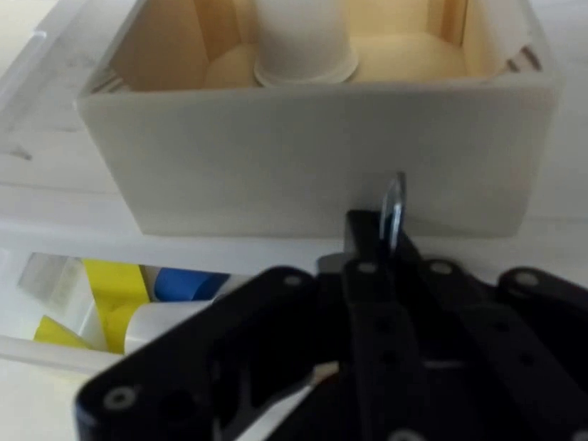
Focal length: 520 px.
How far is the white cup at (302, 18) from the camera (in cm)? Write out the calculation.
Physical size: about 3.8 cm
Edge pixels: (258, 21), (344, 16)
Apparent size = sqrt((344 - 258)^2 + (21 - 16)^2) = 86 px
Distance = focal length * physical size / apparent size = 520 * 3.8 / 86 = 23.0 cm
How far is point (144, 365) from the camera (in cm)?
9.2
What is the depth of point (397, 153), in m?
0.156
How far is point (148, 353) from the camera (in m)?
0.095
